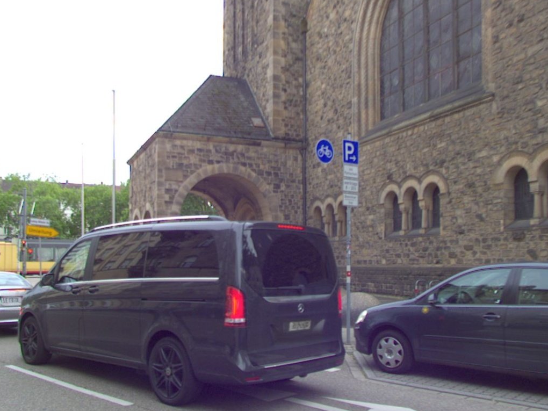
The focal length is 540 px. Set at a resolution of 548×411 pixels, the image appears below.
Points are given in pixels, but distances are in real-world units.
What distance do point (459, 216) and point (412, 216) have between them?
2673mm

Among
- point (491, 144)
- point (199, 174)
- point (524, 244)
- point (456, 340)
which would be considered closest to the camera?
point (456, 340)

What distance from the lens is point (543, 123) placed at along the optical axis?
14.3 m

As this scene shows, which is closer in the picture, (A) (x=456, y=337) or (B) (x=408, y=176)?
(A) (x=456, y=337)

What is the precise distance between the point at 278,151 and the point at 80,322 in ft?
64.2

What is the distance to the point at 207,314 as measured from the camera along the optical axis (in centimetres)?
489

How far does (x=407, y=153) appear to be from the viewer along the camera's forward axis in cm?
1896

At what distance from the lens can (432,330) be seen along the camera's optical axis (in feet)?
21.7

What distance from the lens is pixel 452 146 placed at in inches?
672

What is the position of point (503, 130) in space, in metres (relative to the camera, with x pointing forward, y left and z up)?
(15.40, -6.26, 1.96)

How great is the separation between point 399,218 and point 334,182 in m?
4.08

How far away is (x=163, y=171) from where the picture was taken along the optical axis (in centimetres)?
2281

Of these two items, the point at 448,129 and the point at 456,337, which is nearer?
the point at 456,337

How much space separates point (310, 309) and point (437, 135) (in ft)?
44.5

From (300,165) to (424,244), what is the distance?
9.09 metres

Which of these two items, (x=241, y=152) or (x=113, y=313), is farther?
(x=241, y=152)

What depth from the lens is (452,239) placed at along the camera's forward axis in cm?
1679

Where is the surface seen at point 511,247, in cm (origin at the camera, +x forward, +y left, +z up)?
(1485, -633, -114)

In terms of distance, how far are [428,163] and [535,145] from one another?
4006mm

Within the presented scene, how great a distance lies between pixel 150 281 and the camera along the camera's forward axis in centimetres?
552

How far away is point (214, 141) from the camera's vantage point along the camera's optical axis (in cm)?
2381

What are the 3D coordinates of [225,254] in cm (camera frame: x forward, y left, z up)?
(496, 45, -45)

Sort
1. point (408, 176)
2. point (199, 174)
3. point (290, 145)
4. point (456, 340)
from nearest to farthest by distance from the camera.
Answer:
point (456, 340) → point (408, 176) → point (199, 174) → point (290, 145)
